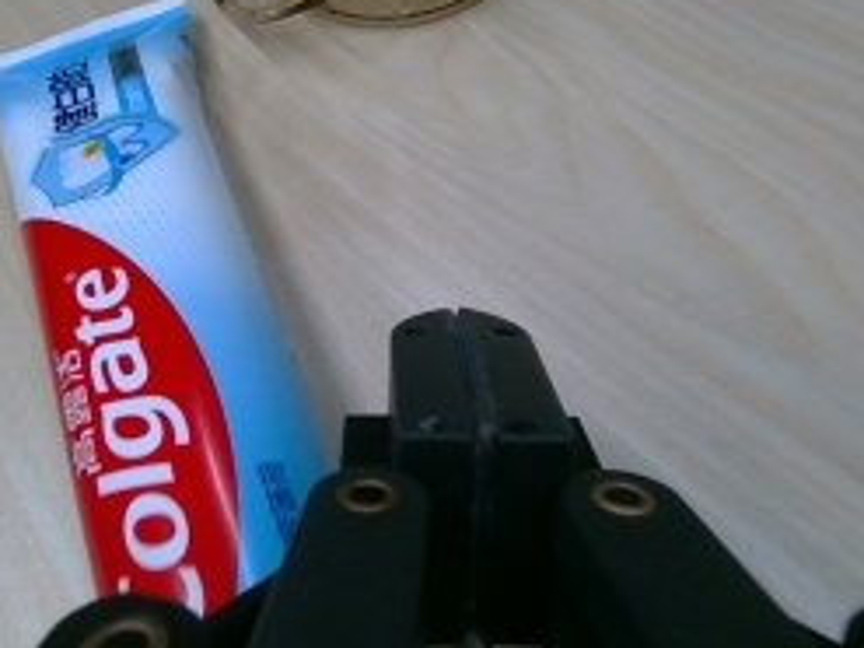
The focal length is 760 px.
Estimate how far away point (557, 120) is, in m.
0.181
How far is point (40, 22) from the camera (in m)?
0.228
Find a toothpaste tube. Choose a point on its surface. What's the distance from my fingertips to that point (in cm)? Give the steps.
Where the fingertips would meet: at (436, 373), depth ≈ 11.2 cm
Toothpaste tube: at (190, 425), depth ≈ 12.9 cm
Ahead = object depth − fingertip depth = 12.9 − 11.2 = 1.7 cm
Right of the fingertips ≈ -4.0 cm
Down from the fingertips ≈ 1.0 cm
Straight-line distance = √(ahead² + right² + down²) = √(1.7² + (-4.0)² + 1.0²) = 4.5 cm
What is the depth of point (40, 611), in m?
0.135
